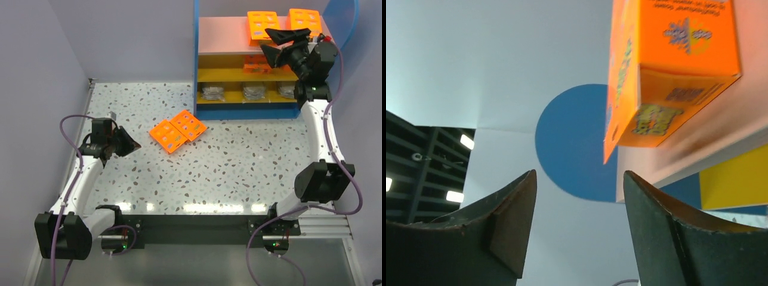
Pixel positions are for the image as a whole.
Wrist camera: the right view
the surface at (565, 99) distance from the surface at (658, 30) (inches) = 11
the orange pack at (672, 59) to the surface at (660, 197) dist (inches) = 2
farther from camera (the orange pack at (672, 59) vs the surface at (683, 243)) = orange pack at (672, 59)
